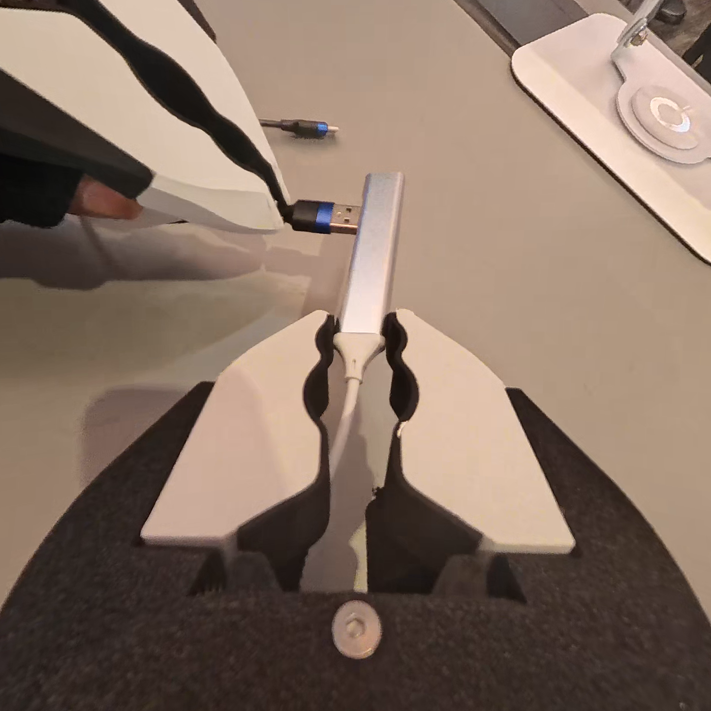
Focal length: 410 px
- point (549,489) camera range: 0.071 m.
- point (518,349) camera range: 0.222 m.
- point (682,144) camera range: 0.301 m.
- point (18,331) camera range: 0.172 m.
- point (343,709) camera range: 0.044 m.
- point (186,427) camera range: 0.083 m.
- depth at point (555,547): 0.063 m.
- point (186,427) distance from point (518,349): 0.186 m.
